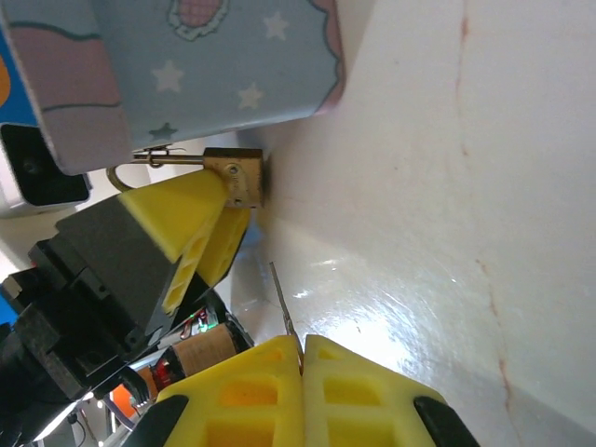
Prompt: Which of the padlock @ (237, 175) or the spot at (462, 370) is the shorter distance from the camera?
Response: the spot at (462, 370)

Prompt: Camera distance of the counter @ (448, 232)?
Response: 8.5 cm

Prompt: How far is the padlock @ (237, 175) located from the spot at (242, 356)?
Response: 9.7 cm

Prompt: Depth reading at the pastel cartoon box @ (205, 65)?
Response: 8.7 cm

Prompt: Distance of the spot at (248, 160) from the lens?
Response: 15.5 cm

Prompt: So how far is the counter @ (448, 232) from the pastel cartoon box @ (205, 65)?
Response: 7.0 cm

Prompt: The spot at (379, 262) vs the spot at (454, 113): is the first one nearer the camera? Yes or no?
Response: no

